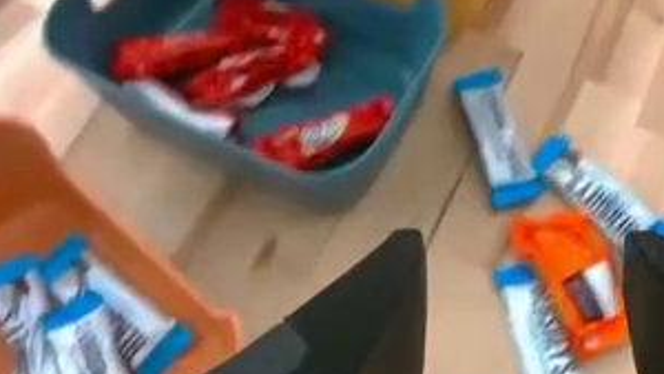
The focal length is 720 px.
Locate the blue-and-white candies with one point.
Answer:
(521,173)

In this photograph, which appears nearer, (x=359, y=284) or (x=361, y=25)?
(x=359, y=284)

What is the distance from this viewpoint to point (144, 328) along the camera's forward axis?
0.406 meters

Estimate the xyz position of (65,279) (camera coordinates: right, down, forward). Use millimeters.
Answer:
(-141, 49, 422)

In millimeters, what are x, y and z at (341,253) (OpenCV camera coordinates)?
(8, 38, 430)

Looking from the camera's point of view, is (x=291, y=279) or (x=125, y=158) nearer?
(x=291, y=279)

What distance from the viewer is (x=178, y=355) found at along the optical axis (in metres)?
0.408

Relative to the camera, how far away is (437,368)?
39.7 centimetres

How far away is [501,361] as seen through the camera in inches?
15.50

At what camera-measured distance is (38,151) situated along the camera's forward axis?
407mm

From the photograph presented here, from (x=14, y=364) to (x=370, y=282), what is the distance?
37.5 centimetres

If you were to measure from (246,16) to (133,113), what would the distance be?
0.105m

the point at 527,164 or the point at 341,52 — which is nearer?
the point at 527,164

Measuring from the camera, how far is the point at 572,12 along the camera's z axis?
491mm

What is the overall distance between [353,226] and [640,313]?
0.345 meters

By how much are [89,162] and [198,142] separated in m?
0.098

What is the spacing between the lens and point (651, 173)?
17.03 inches

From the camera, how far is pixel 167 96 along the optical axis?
45.7 centimetres
